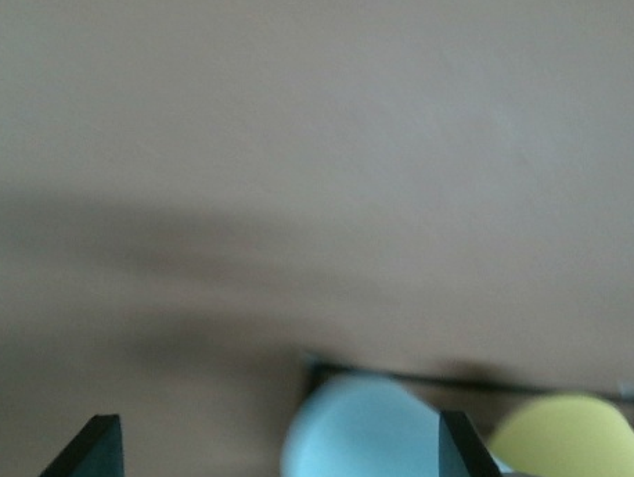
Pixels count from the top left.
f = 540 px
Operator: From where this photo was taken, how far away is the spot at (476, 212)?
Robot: 13.2 inches
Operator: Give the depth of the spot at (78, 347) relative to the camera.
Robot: 12.9 inches
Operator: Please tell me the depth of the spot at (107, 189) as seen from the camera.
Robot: 12.5 inches
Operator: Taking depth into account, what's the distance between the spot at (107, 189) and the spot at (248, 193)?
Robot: 3.3 inches
